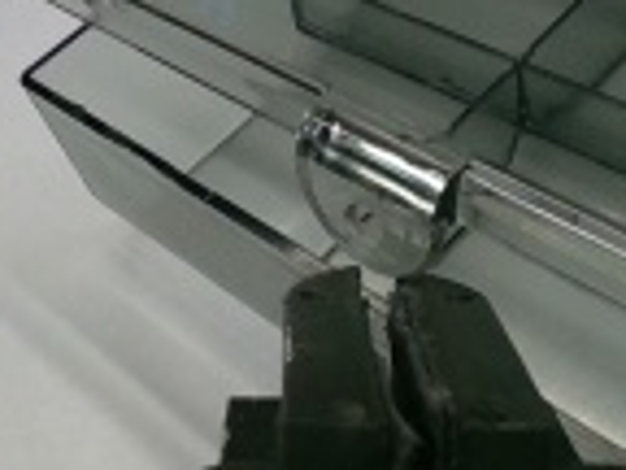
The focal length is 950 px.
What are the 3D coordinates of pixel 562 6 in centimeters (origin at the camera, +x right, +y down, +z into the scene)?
(5.6, -5.1, 21.6)

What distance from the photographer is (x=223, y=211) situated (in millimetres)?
129

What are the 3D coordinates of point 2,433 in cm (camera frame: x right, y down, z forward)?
(-6.0, 3.8, 17.8)

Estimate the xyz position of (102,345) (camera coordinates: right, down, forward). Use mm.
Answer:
(-42, 22, 187)

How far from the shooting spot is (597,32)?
188 millimetres

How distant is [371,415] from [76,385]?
0.119 metres

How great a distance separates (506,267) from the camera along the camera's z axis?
174 mm

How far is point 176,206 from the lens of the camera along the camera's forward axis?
0.151 m

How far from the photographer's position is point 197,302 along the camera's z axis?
18.8 cm

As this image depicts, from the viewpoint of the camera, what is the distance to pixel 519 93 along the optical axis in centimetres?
17.3

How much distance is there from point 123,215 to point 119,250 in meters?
0.015

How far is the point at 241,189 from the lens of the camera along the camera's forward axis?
20.0cm

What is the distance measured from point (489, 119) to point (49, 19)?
14.0 cm

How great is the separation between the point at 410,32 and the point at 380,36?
1.1cm

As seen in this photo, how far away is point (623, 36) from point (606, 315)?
0.215ft

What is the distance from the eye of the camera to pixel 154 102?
7.47 inches

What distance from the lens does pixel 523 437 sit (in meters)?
0.073
